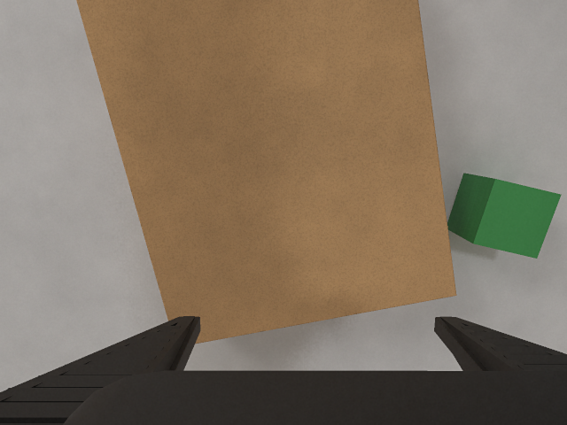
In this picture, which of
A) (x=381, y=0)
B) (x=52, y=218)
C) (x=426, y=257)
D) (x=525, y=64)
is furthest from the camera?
(x=52, y=218)

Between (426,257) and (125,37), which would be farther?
(426,257)

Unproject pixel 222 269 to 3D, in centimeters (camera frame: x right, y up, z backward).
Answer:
(-3.6, -3.3, -21.9)

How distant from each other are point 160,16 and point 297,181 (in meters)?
0.111

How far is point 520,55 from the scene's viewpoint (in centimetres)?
24.3

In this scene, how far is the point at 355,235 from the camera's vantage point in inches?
8.40

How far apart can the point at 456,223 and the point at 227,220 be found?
15.4cm

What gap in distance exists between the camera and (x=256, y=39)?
0.194 metres

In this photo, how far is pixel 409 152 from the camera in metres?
0.204

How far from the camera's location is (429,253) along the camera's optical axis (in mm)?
215

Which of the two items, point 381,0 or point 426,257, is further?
point 426,257

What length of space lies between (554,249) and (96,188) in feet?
1.082

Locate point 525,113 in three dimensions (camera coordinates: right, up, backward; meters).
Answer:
(0.162, 0.066, -0.250)

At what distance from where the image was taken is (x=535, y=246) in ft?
0.740

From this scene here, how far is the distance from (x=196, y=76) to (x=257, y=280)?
11.8 cm

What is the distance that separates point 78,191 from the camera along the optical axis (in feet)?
0.869

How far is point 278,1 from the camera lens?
0.626 feet
